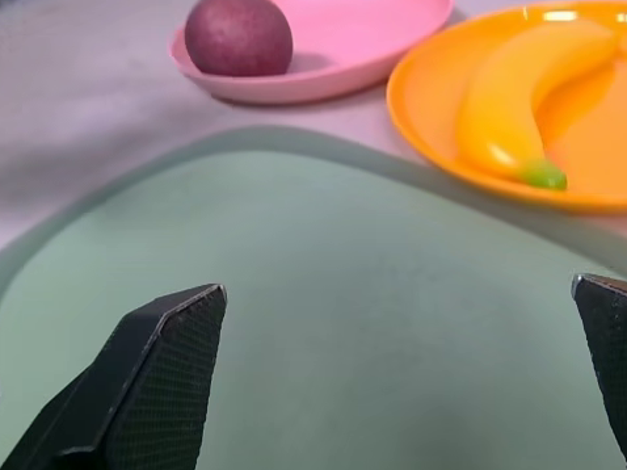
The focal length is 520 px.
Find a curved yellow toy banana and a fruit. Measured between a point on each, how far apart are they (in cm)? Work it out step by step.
Curved yellow toy banana: pixel (499, 138), depth: about 21.7 cm
Fruit: pixel (236, 33), depth: about 31.2 cm
Offset in the image plane: about 15.8 cm
Depth offset = 31.2 - 21.7 = 9.5 cm
Total distance = sqrt(offset in the image plane^2 + depth offset^2) = sqrt(15.8^2 + 9.5^2) = 18.4 cm
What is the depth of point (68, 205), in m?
0.279
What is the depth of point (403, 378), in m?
0.165
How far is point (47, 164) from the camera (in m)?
0.321
